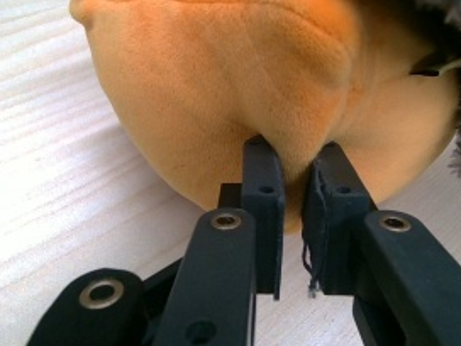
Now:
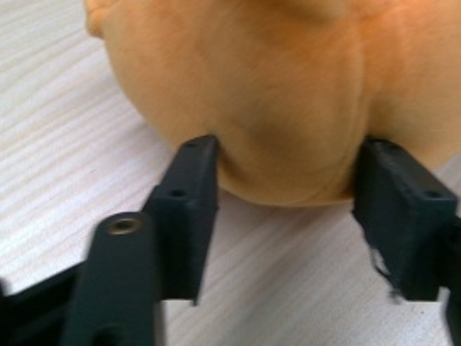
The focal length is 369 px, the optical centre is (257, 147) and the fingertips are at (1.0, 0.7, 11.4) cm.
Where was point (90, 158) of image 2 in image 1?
[37, 146]
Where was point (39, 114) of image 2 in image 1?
out of view
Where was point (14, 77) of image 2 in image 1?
out of view
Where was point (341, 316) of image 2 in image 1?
[264, 319]
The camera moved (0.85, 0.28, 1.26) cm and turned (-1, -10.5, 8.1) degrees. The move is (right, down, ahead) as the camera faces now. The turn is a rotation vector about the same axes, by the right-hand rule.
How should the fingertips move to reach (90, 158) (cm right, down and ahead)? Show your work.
Match in image 1: (37, 146)
Lens distortion: small
Corrected for the turn = (37, 146) rotated by (1, 10.5, -8.1) degrees = (122, 164)
Parallax in x = 122 - 90 = 32 px
Pixels from centre = 122 - 257 = -135 px
Depth = (focal length · move right - pixels from centre · move ahead) / parallax = (369 · 0.85 - (-135) · 1.26) / 32 = (313.65 - (-170.1)) / 32 = 483.75 / 32 = 15.1 cm
Right of the camera = (x - centre x) · depth / focal length = (90 - 257) · 15.1 / 369 = -6.8 cm
Down from the camera = (y - centre y) · depth / focal length = (158 - 147) · 15.1 / 369 = 0.5 cm
Offset = (right, down, depth) - fingertips = (-6.8, 0.5, 15.1) - (1.0, 0.7, 11.4) = (-7.8, -0.2, 3.7) cm
Between the fingers? no
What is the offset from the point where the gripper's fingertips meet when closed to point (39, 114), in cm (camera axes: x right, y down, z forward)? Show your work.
Match in image 1: out of view, so can't triangulate
Depth by eye ≈ 17.2 cm
Right of the camera = (x - centre x) · depth / focal length = (39 - 257) · 17.2 / 369 = -10.2 cm
Down from the camera = (y - centre y) · depth / focal length = (114 - 147) · 17.2 / 369 = -1.5 cm
Offset = (right, down, depth) - fingertips = (-10.2, -1.5, 17.2) - (1.0, 0.7, 11.4) = (-11.2, -2.2, 5.8) cm
Between the fingers? no
